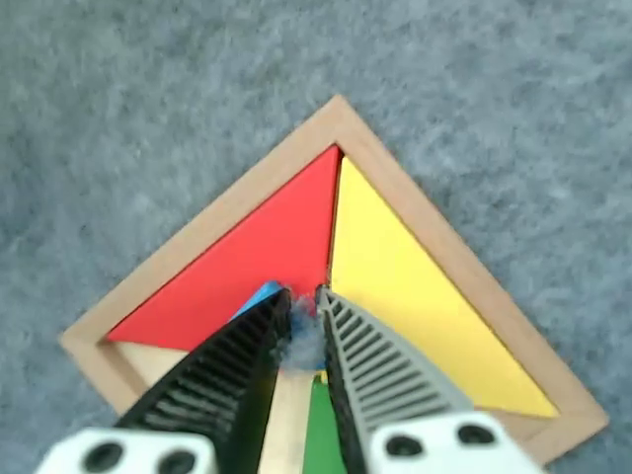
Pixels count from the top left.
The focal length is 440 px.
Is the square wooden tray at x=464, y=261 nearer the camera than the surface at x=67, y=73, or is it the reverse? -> the square wooden tray at x=464, y=261
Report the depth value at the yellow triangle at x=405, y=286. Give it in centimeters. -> I'd say 12.7 centimeters.
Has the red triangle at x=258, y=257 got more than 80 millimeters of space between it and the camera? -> yes
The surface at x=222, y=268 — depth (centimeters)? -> Maybe 13.7 centimeters.
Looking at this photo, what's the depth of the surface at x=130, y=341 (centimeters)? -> The depth is 14.5 centimeters.
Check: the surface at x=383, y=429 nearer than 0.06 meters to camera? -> no
